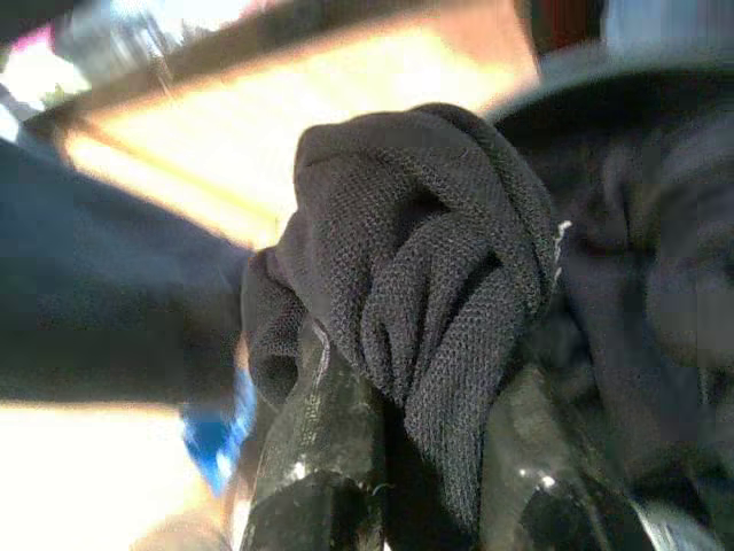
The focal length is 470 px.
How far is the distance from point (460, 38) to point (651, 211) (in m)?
0.428

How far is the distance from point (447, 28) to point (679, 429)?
50.6cm

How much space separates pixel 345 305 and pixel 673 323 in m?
0.192

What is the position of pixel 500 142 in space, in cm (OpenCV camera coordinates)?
(2.1, -2.2, 7.8)

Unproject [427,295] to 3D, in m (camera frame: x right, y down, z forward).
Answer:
(0.008, 0.003, 0.068)

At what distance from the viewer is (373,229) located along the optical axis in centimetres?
6.9

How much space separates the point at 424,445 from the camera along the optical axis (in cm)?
6.4

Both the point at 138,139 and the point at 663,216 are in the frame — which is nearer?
the point at 663,216

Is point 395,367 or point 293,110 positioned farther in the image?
point 293,110

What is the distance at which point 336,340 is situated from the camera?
0.222 ft

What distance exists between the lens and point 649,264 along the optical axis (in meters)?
0.218

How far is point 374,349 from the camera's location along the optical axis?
0.065m

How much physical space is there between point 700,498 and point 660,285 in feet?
0.293

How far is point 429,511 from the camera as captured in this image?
0.065 meters

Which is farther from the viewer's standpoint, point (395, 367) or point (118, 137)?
point (118, 137)

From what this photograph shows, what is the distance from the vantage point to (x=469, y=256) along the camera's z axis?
68 millimetres

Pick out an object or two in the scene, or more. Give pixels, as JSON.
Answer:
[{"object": "bunched black mesh cloth", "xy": [424, 241]}]

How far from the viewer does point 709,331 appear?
192mm
